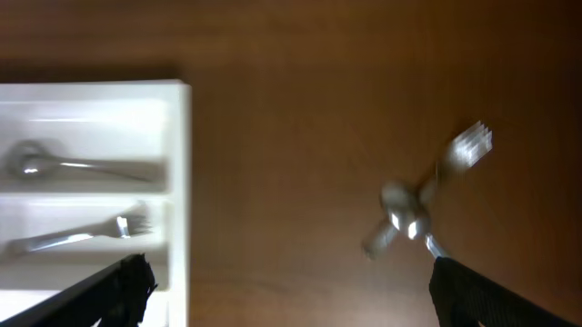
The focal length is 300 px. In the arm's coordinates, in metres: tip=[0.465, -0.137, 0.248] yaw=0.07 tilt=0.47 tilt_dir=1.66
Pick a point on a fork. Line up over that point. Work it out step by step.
Fork: pixel (128, 225)
Where the gripper would land: (291, 200)
Error right in the picture ≈ -0.195 m
Error up in the picture ≈ -0.030 m
Picture right, in the arm's axes = (cos(yaw), sin(yaw)) = (cos(0.07), sin(0.07)) = (0.998, 0.070)
Picture up, in the arm's axes = (-sin(yaw), cos(yaw)) = (-0.070, 0.998)
Move = error right × picture right + error up × picture up = -0.195 × (0.998, 0.070) + (-0.030) × (-0.070, 0.998) = (-0.193, -0.044) m
Target = tip + move = (0.465, -0.137) + (-0.193, -0.044) = (0.272, -0.181) m
Length of the move = √((-0.193)² + (-0.044)²) = 0.198 m
Already lined up (within 0.02 m)? 0.198 ≥ 0.02, so no
